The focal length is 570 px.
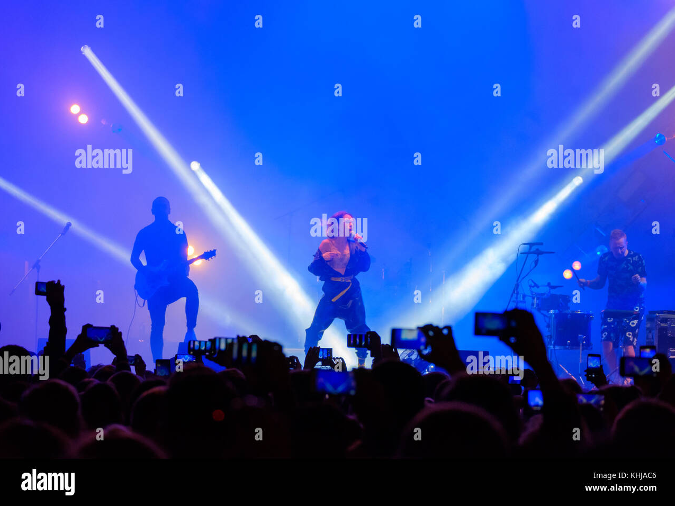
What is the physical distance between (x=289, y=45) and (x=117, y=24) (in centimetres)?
331

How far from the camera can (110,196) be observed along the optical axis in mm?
11456

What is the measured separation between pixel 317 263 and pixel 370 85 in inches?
172

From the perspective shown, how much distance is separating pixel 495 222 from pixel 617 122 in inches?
122

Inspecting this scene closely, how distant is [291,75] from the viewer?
11471 millimetres

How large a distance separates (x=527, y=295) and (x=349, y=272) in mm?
3414

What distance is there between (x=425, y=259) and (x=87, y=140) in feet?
23.3

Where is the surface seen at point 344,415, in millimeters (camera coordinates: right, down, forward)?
(23, 513, 1803)

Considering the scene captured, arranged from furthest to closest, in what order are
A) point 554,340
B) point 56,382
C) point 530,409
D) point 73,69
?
1. point 73,69
2. point 554,340
3. point 530,409
4. point 56,382

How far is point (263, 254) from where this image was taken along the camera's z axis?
1168cm

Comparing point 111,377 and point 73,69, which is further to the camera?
point 73,69

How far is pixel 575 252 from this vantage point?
38.1ft

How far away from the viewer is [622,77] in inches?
444

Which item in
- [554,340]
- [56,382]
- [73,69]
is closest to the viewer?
[56,382]

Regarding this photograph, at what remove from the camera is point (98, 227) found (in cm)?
1139

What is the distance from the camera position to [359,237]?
9.62m

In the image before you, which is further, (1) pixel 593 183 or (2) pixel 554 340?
(1) pixel 593 183

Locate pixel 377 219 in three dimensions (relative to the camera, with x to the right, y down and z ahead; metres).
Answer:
(0.84, -0.69, 11.90)

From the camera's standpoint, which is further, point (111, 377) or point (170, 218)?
point (170, 218)

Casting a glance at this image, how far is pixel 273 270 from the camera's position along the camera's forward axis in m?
11.6

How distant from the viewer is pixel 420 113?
38.7 ft

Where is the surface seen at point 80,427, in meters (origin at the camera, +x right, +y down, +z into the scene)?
(-0.91, 0.62, 2.02)

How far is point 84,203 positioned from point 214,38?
4.15 m
